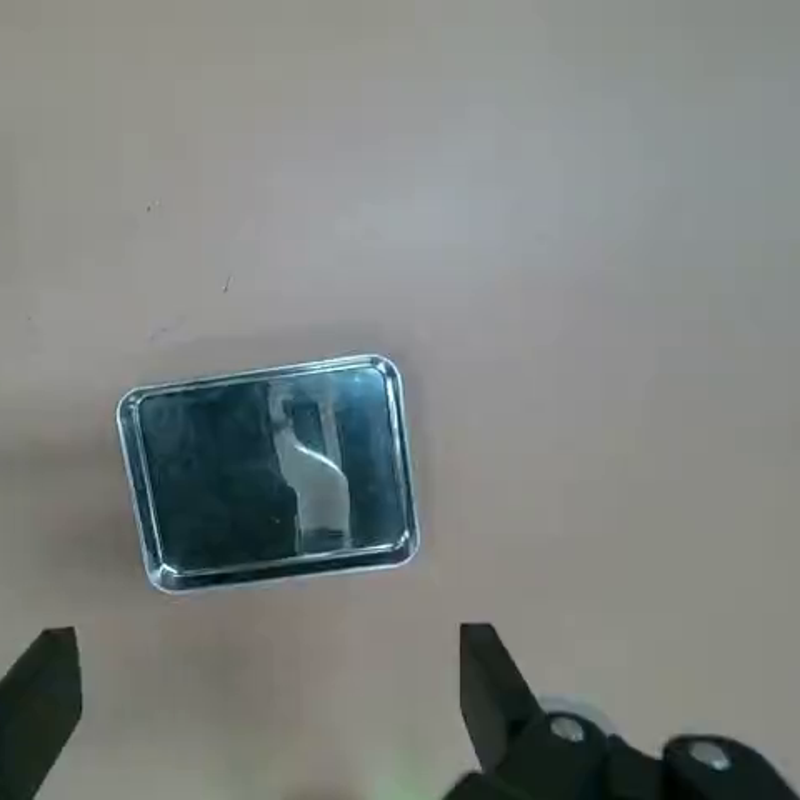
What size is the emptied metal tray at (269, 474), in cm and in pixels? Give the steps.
Actual size ≈ 26.4 cm
Edge pixels: (132, 489), (407, 457)
Size in the image = √((407 - 132)² + (489 - 457)²) = 277 px
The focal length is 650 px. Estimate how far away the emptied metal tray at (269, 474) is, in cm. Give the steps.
Distance from the camera = focal length × actual size / size in the image = 650 × 26.4 / 277 = 61.9 cm
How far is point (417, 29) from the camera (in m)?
0.56
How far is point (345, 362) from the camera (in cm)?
59.8
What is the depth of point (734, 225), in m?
0.58
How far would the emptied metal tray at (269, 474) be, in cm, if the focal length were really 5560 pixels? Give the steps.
Distance from the camera = focal length × actual size / size in the image = 5560 × 26.4 / 277 = 529.9 cm
